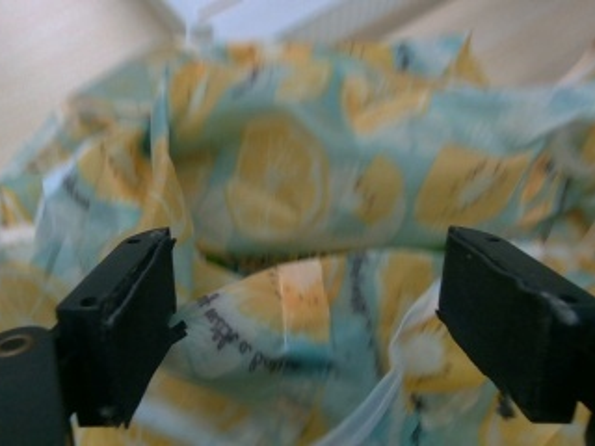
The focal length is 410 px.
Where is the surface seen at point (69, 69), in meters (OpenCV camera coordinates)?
(-0.136, -0.092, 0.233)

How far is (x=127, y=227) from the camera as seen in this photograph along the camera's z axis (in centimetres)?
13.7

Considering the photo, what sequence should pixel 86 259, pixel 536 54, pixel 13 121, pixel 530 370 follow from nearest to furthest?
pixel 530 370 < pixel 86 259 < pixel 13 121 < pixel 536 54

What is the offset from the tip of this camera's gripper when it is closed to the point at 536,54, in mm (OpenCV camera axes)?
(147, -114, 148)

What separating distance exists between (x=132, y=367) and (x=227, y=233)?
9.5cm

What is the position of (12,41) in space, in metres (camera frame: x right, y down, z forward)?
(-0.176, -0.112, 0.239)

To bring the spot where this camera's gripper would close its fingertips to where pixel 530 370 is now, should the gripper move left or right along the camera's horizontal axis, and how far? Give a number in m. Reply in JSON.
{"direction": "right", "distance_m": 0.036}

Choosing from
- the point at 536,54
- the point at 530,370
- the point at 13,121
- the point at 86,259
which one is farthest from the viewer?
the point at 536,54

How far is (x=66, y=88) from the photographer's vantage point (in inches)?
8.97

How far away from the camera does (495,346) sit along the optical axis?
0.080 metres

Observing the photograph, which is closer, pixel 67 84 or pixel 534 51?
pixel 67 84

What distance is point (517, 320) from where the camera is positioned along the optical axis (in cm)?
7.4

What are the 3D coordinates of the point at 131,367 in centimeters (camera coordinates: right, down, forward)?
(-3.1, 2.6, 7.2)

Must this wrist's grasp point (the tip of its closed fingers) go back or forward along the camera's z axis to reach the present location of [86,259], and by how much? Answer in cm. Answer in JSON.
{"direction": "forward", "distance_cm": 2.3}

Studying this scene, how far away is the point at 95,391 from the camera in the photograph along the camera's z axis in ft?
0.216

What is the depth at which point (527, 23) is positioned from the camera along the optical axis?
0.273 metres

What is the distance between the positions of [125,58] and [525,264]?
24.3 centimetres

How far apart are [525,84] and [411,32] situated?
76 mm

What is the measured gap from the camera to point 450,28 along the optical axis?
0.872 ft

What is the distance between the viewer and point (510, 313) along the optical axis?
0.250 feet

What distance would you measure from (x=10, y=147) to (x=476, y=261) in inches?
9.27

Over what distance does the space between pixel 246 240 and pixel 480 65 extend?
7.50 inches

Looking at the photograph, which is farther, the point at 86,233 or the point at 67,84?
the point at 67,84

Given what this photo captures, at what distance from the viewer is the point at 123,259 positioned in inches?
3.20

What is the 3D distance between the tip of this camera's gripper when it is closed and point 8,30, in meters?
0.259

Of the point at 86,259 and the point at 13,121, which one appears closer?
the point at 86,259

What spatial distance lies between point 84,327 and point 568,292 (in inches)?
3.15
